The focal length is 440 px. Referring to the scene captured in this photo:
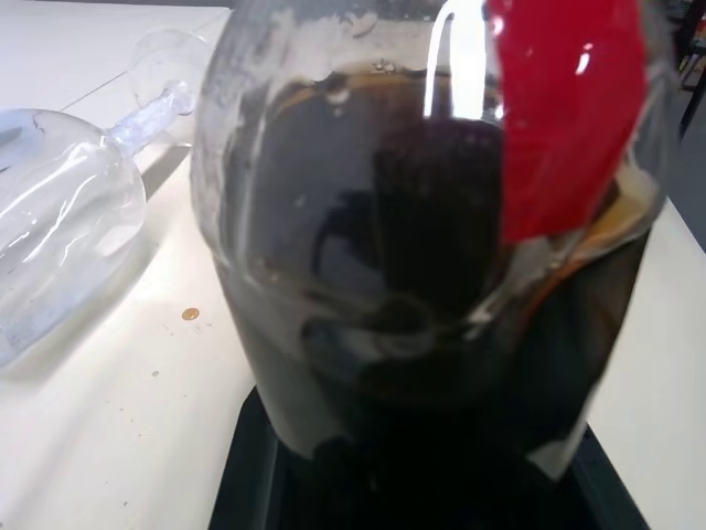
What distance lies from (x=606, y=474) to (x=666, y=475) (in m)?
0.083

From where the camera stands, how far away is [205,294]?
177 mm

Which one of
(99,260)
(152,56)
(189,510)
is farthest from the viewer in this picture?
(152,56)

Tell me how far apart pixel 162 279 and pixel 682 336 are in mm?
206

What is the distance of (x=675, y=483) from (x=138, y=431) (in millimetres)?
159

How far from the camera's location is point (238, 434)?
4.47 inches

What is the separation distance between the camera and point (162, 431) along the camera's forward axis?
0.437 ft

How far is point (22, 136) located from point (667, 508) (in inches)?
9.38

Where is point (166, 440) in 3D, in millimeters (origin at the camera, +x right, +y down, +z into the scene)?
(-57, 53, 131)

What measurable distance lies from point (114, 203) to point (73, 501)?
0.108 m

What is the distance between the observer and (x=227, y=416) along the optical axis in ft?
0.449

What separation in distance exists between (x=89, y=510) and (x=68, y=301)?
0.073 m

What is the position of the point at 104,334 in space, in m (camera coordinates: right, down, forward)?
(-0.093, 0.025, 0.161)

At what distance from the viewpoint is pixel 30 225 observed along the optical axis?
0.501 feet

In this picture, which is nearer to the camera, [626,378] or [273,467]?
[273,467]

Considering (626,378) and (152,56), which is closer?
(626,378)

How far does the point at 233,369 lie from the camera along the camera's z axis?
0.150 meters

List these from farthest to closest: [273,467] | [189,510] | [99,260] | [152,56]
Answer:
[152,56] → [99,260] → [189,510] → [273,467]

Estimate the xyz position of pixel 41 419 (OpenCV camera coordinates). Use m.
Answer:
(-0.099, 0.048, 0.136)

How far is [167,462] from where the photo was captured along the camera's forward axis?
0.126 meters

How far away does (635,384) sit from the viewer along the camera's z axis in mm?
147

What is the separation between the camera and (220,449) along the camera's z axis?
129 mm

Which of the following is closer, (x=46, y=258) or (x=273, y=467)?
(x=273, y=467)
